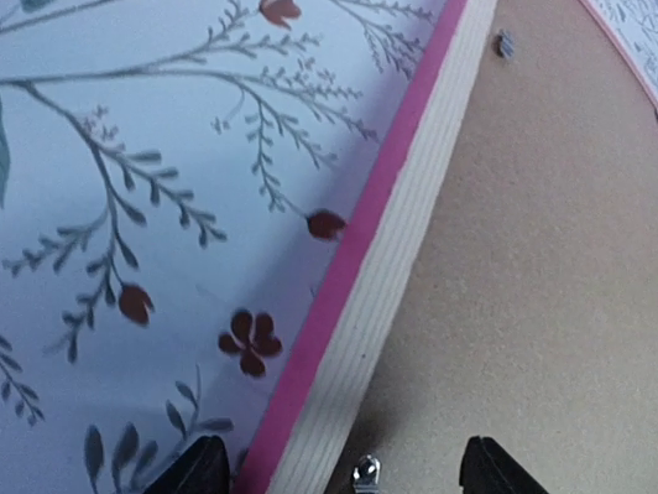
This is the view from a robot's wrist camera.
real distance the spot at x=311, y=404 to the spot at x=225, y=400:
2 centimeters
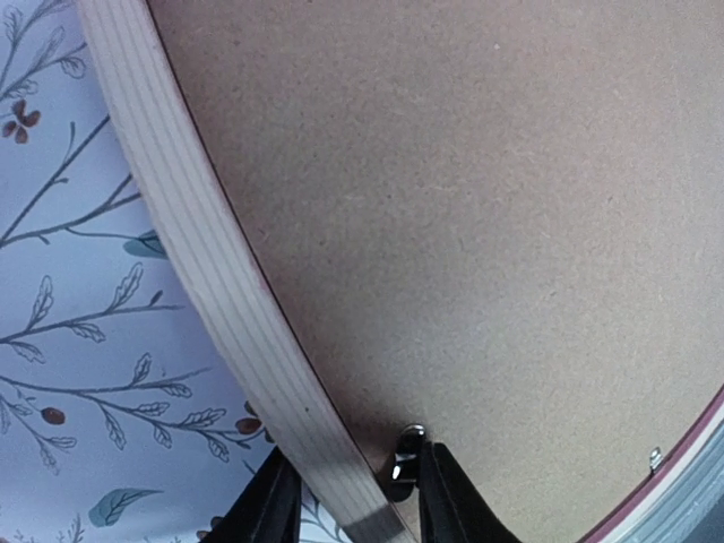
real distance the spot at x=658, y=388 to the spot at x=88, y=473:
21 centimeters
